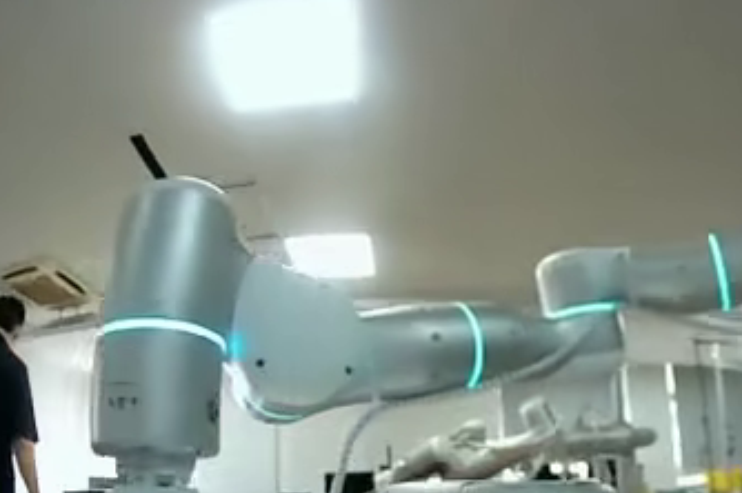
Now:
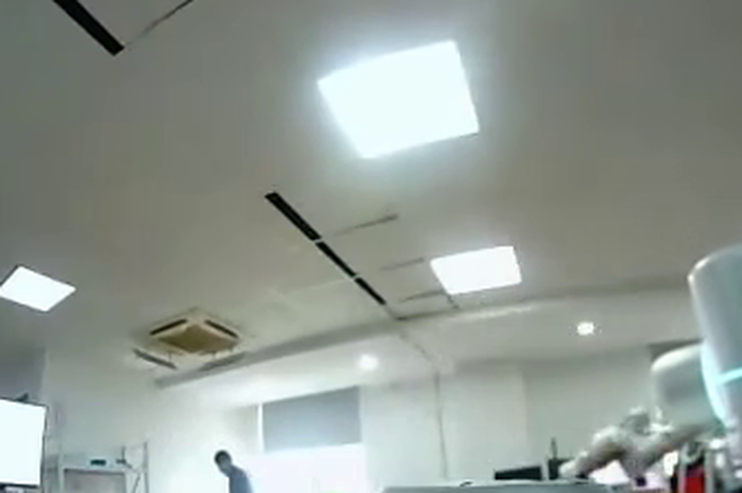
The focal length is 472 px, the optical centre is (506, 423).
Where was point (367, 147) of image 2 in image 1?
[240, 99]
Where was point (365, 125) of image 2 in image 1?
[242, 73]
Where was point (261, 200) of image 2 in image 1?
[125, 142]
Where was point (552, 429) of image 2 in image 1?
[386, 435]
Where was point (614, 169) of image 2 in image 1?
[492, 166]
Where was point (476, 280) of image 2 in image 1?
[328, 267]
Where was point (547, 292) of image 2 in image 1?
[398, 289]
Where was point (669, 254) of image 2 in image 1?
[535, 267]
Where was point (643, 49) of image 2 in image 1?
[553, 40]
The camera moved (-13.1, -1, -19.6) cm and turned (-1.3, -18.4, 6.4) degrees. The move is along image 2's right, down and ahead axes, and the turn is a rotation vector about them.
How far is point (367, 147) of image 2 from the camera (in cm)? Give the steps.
Same point in image 1: (240, 99)
Lens distortion: too large to triangulate
Depth by eye: about 187.3 cm
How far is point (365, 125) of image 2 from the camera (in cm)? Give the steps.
Same point in image 1: (242, 73)
Lens distortion: too large to triangulate
Depth by eye: about 171.7 cm
